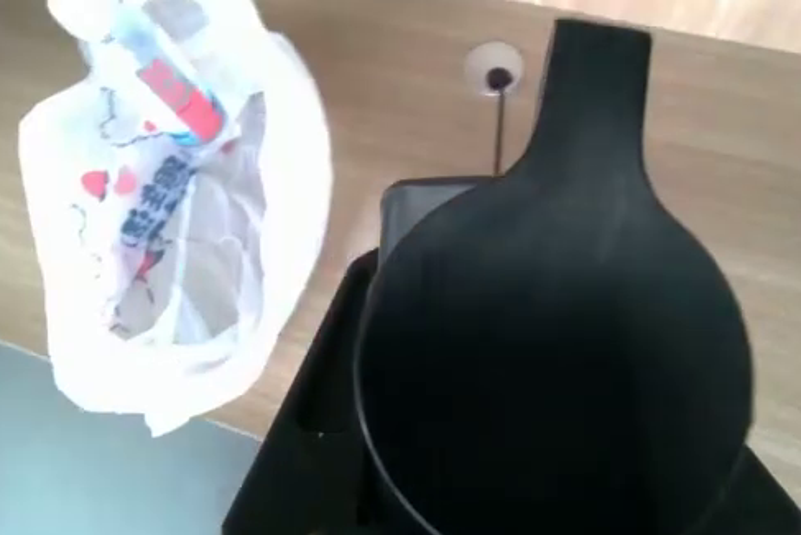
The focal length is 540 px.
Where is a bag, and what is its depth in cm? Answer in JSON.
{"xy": [171, 231], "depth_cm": 51.5}
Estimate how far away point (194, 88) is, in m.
0.442
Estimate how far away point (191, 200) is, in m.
0.516
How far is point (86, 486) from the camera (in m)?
1.196
